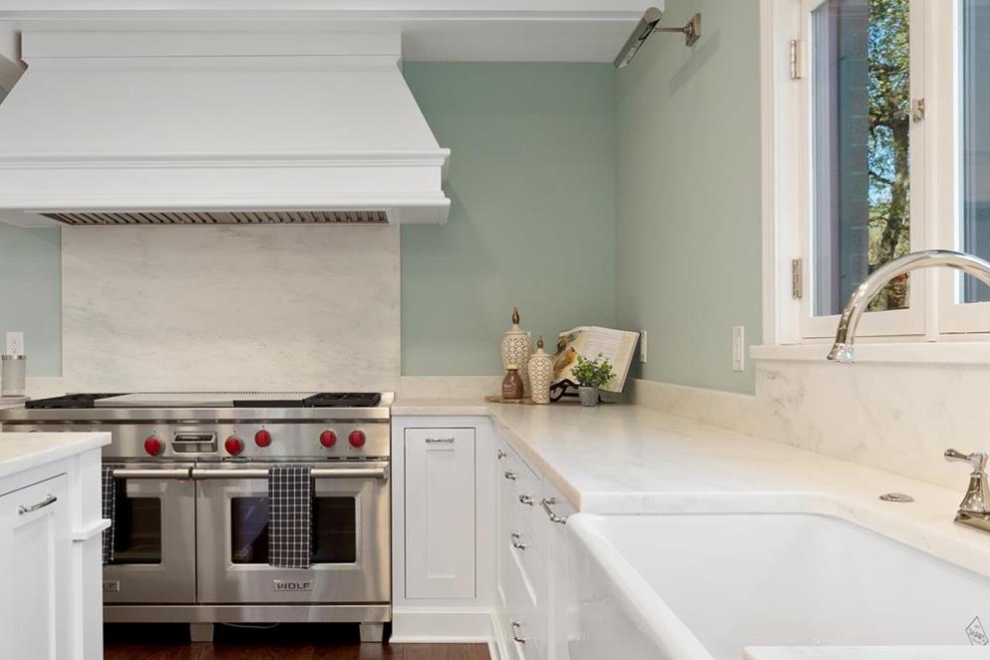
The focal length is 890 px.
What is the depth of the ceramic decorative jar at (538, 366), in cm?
365.5
